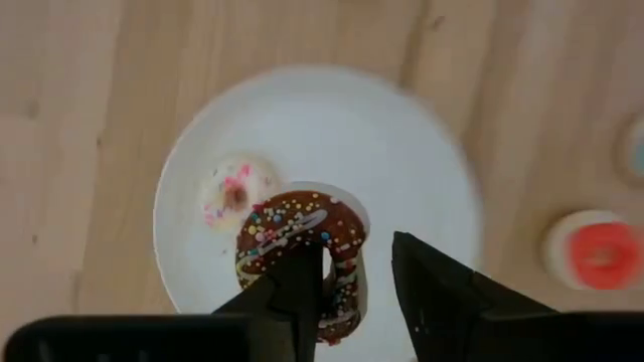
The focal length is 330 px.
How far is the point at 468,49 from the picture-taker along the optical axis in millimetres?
206

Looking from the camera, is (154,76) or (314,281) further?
(154,76)

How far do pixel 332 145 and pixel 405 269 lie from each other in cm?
13.0

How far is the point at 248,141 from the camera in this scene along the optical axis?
212mm

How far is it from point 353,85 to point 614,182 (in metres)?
0.183

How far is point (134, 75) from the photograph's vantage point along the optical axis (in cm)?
21.8

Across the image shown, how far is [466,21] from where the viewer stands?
8.02 inches

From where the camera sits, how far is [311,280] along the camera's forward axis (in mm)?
76

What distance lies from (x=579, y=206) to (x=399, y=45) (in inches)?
6.31

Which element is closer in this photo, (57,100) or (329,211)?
(329,211)

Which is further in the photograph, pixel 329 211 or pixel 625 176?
pixel 625 176

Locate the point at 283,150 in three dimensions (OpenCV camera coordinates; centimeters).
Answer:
(-2.7, -2.2, 21.3)

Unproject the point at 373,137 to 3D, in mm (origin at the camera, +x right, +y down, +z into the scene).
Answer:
(31, -30, 208)

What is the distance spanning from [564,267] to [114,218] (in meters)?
0.307

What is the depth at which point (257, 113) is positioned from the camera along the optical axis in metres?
0.210

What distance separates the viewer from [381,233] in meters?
0.214

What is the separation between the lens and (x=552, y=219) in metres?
0.216

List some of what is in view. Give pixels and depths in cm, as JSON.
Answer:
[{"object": "tiny brown sprinkled donut", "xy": [292, 236], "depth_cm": 9.2}, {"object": "tiny white-pink donut", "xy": [233, 191], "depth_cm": 20.5}]
